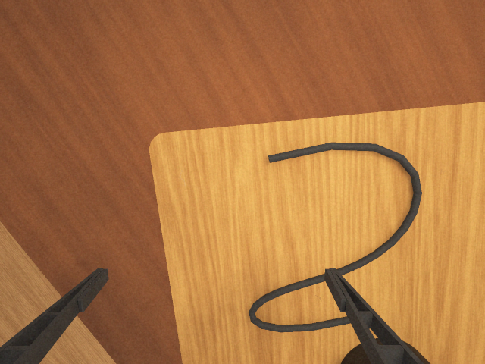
In the wrist camera frame, the gripper points at point (193, 342) by going down.
Compared with the jaws, point (452, 158) is off to the right.
The horizontal and vertical correction to target point (200, 47) is 1.2 centimetres to the left and 10.3 centimetres up.
In the tool frame, the up-or-down offset from the tool line to point (452, 158) is 4.0 centimetres up.
To reach point (193, 342), the hand has to go left.
Along the tool axis, point (200, 47) sits beyond the tool tip by 6.6 centimetres.
The approach depth from the fingertips to point (452, 158) is about 6.1 centimetres.
